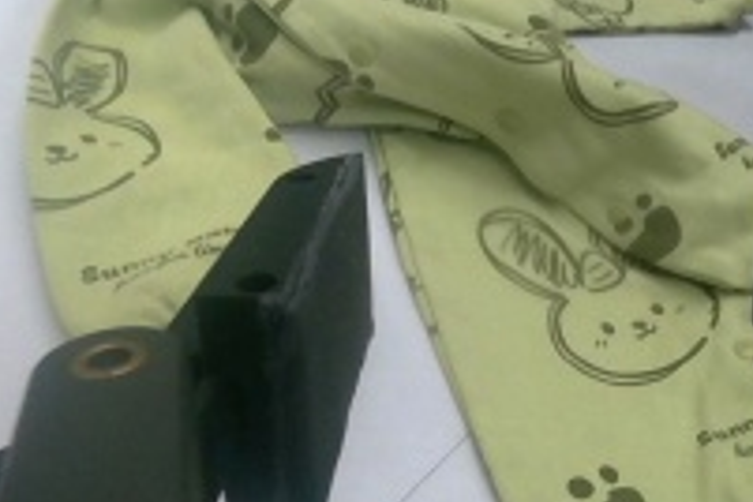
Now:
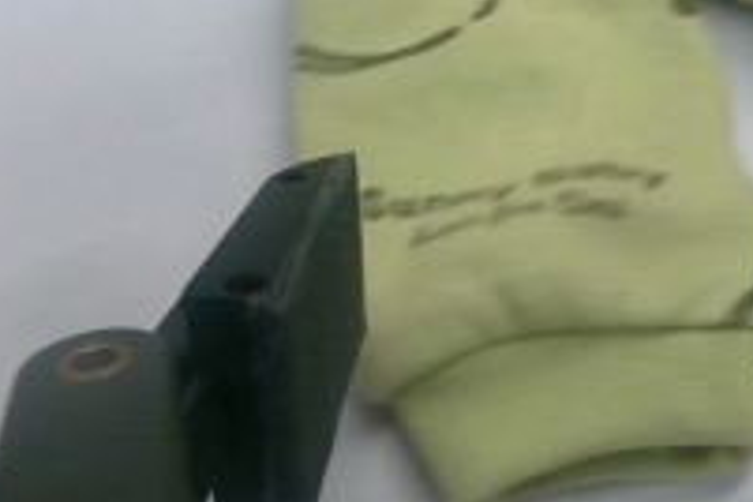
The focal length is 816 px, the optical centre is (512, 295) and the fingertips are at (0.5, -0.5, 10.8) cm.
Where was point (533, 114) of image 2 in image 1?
[187, 211]
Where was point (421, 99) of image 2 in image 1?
[115, 214]
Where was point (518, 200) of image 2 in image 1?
[174, 254]
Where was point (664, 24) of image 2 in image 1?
[263, 148]
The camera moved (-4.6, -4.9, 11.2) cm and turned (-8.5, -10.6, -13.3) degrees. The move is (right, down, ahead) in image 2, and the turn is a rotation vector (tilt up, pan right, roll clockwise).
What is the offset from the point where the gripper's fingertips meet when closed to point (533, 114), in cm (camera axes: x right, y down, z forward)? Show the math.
Match in image 1: (187, 211)
Lens distortion: small
With the camera's turn undone = (187, 211) rotated by (8.5, 10.6, 13.3) degrees = (384, 39)
Disparity in x = 384 - 533 = -149 px
Pixels from centre = 384 - 512 = -128 px
Depth = (focal length * move right - pixels from centre * move ahead) / disparity = (816 * (-4.6) - (-128) * 11.2) / (-149) = (-3753.6 - (-1433.6)) / (-149) = -2320 / (-149) = 15.6 cm
Right of the camera = (x - centre x) * depth / focal length = (533 - 512) * 15.6 / 816 = 0.4 cm
Down from the camera = (y - centre y) * depth / focal length = (114 - 295) * 15.6 / 816 = -3.5 cm
Offset = (right, down, depth) - fingertips = (0.4, -3.5, 15.6) - (0.5, -0.5, 10.8) = (-0.1, -3.0, 4.8) cm
Between the fingers? no
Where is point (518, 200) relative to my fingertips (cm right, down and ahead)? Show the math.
Match in image 1: (174, 254)
Lens distortion: small
With the camera's turn undone = (174, 254) rotated by (8.5, 10.6, 13.3) degrees = (364, 79)
Disparity in x = 364 - 518 = -154 px
Pixels from centre = 364 - 512 = -148 px
Depth = (focal length * move right - pixels from centre * move ahead) / disparity = (816 * (-4.6) - (-148) * 11.2) / (-154) = (-3753.6 - (-1657.6)) / (-154) = -2096 / (-154) = 13.6 cm
Right of the camera = (x - centre x) * depth / focal length = (518 - 512) * 13.6 / 816 = 0.1 cm
Down from the camera = (y - centre y) * depth / focal length = (200 - 295) * 13.6 / 816 = -1.6 cm
Offset = (right, down, depth) - fingertips = (0.1, -1.6, 13.6) - (0.5, -0.5, 10.8) = (-0.4, -1.1, 2.8) cm
Between the fingers? no
